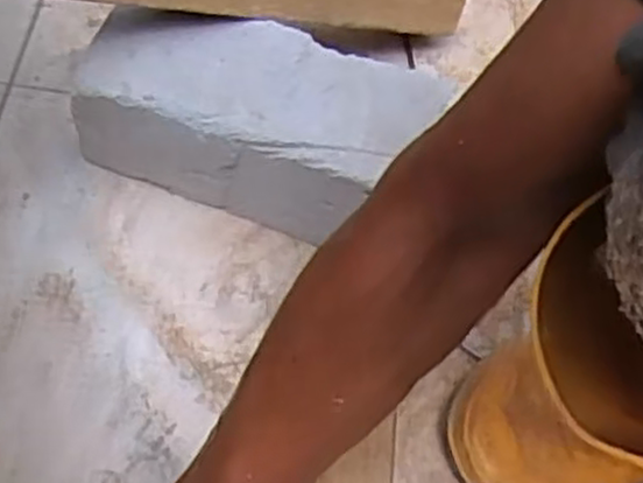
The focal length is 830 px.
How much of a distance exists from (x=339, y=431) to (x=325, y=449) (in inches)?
0.53

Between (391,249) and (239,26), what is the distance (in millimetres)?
258

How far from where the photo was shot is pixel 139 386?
1.776 ft

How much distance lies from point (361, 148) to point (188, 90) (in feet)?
0.38

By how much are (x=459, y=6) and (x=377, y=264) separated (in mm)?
357

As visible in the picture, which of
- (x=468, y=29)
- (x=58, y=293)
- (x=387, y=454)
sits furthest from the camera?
(x=468, y=29)

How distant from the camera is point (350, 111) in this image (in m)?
0.53

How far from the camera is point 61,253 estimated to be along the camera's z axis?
1.872ft

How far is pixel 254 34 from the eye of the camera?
21.80 inches

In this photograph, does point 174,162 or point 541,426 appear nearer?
point 541,426

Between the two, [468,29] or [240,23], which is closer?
[240,23]

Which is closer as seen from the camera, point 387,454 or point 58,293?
point 387,454

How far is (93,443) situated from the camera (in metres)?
0.53

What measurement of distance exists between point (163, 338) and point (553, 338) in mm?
261

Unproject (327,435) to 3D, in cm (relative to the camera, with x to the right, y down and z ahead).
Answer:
(0.2, 9.0, 40.0)

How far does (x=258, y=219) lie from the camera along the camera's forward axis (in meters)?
0.59

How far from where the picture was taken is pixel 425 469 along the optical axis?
1.777ft

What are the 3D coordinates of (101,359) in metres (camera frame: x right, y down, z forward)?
(-0.146, 0.078, 0.546)

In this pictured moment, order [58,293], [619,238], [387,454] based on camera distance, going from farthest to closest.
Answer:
[58,293], [387,454], [619,238]

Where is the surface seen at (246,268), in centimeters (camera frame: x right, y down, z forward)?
(-5.4, 1.9, 58.6)

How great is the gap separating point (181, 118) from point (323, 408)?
221mm

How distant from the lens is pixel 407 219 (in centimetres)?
35.5

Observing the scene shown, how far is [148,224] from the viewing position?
591 mm
